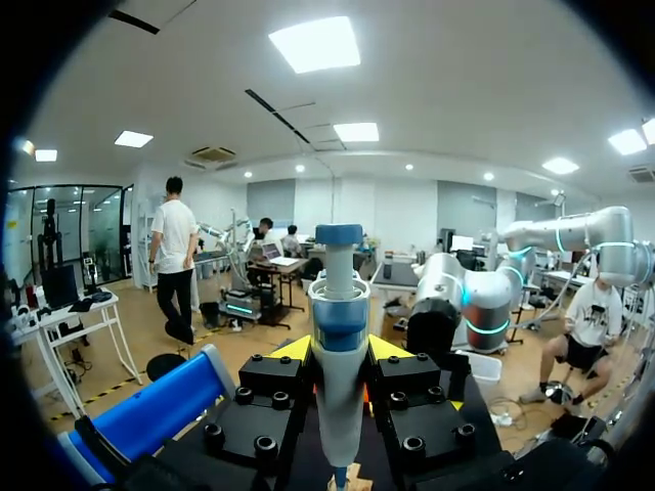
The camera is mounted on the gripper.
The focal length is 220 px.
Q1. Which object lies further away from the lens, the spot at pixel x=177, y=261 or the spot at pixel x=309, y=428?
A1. The spot at pixel x=177, y=261.

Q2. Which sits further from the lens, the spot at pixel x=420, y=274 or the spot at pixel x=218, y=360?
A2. The spot at pixel x=420, y=274.

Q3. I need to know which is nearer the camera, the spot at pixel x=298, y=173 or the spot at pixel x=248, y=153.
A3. The spot at pixel x=248, y=153.

